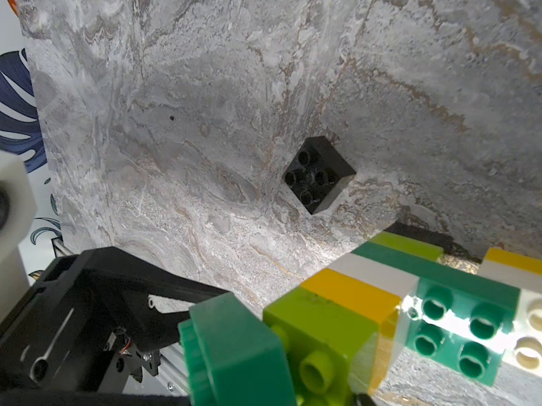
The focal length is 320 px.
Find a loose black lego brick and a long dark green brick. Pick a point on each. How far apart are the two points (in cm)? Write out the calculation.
Loose black lego brick: at (318, 180), depth ≈ 18.8 cm
Long dark green brick: at (247, 392), depth ≈ 8.0 cm
Offset across the image ≈ 7.3 cm
Depth offset = 18.8 - 8.0 = 10.8 cm
Straight-line distance = sqrt(offset across the image^2 + depth offset^2) = sqrt(7.3^2 + 10.8^2) = 13.0 cm
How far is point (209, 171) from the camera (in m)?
0.282
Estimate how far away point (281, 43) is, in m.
0.207
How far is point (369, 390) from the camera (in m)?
0.101
